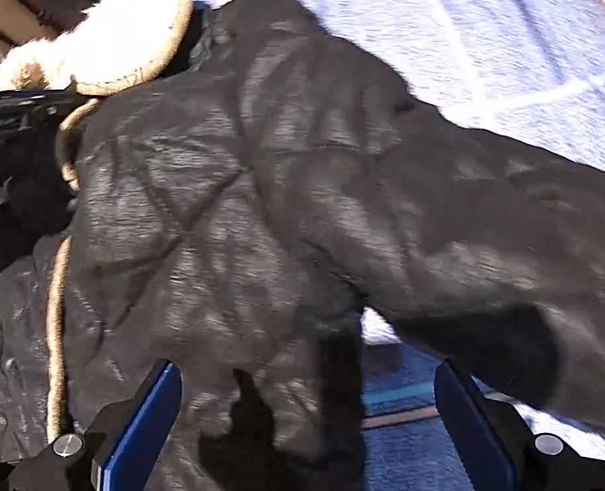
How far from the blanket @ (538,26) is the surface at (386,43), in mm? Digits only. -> 129
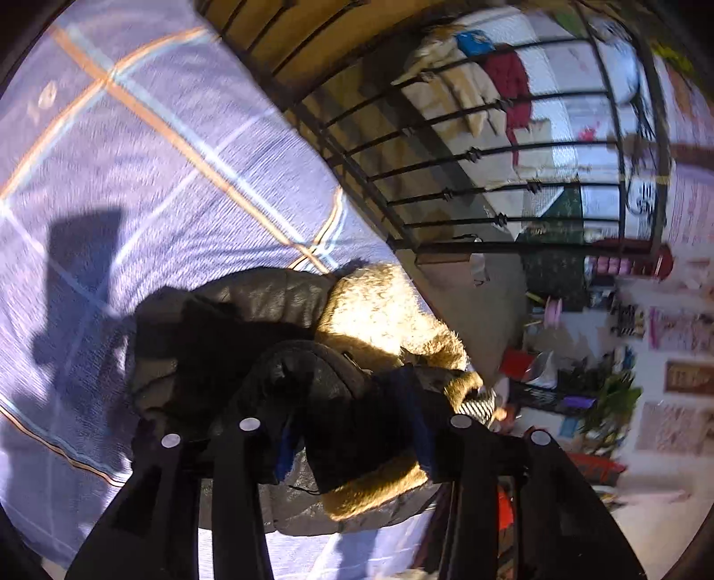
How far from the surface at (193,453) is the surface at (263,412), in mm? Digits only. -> 31
